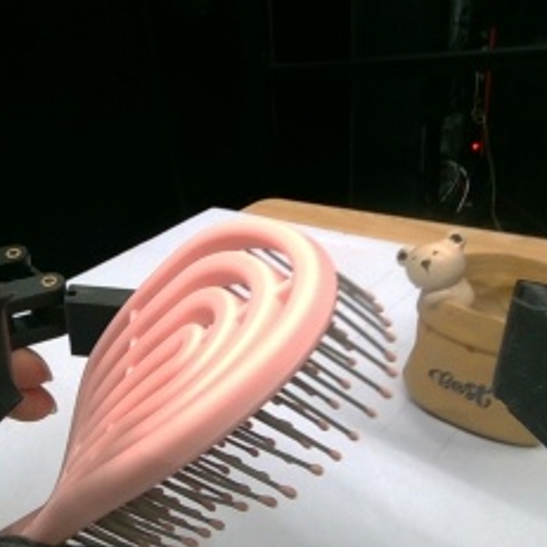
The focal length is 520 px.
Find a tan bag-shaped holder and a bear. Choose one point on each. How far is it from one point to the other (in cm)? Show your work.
Tan bag-shaped holder: pixel (460, 330), depth ≈ 24.7 cm
Bear: pixel (432, 261), depth ≈ 24.7 cm
Offset in the image plane ≈ 3.6 cm
Depth offset = 24.7 - 24.7 = 0.0 cm
Straight-line distance = sqrt(offset in the image plane^2 + depth offset^2) = sqrt(3.6^2 + 0.0^2) = 3.6 cm
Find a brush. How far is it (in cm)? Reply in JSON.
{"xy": [237, 342], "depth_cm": 9.6}
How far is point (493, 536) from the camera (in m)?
0.223
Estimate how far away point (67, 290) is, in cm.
16.2
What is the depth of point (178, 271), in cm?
13.5
